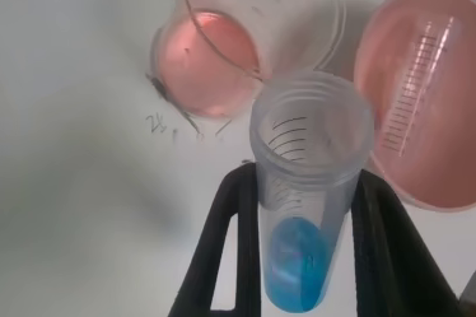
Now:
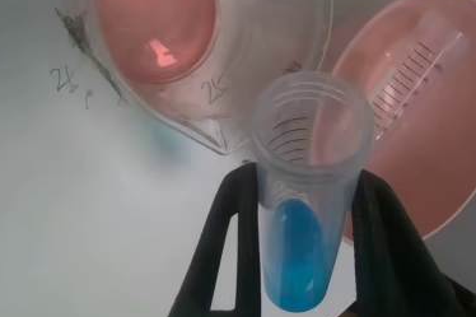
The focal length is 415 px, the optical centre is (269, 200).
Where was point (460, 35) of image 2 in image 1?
[448, 24]
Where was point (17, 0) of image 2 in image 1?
[120, 73]
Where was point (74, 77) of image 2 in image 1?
[163, 120]
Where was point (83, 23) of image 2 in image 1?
[165, 81]
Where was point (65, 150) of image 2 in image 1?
[162, 179]
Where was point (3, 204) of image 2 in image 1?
[119, 229]
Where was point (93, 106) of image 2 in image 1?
[178, 140]
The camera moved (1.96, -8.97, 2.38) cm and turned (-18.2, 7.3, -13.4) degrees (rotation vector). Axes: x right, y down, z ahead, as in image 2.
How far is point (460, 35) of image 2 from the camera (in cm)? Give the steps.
In image 1: (448, 24)
Lens distortion: small
Without the rotation = (448, 24) rotated by (18.2, -7.3, 13.4) degrees = (472, -93)
Parallax in y = -93 - 35 = -128 px
Pixels from centre = -93 - 200 = -293 px
Depth = (focal length × move down - pixels from centre × move ahead) / parallax = (415 × (-8.97) - (-293) × 2.38) / (-128) = (-3722.55 - (-697.34)) / (-128) = -3025.21 / (-128) = 23.6 cm
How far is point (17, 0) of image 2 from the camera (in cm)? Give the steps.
In image 1: (120, 73)
Lens distortion: small
Without the rotation = (120, 73) rotated by (18.2, -7.3, 13.4) degrees = (82, -155)
Parallax in y = -155 - 0 = -155 px
Pixels from centre = -155 - 200 = -355 px
Depth = (focal length × move down - pixels from centre × move ahead) / parallax = (415 × (-8.97) - (-355) × 2.38) / (-155) = (-3722.55 - (-844.9)) / (-155) = -2877.65 / (-155) = 18.6 cm
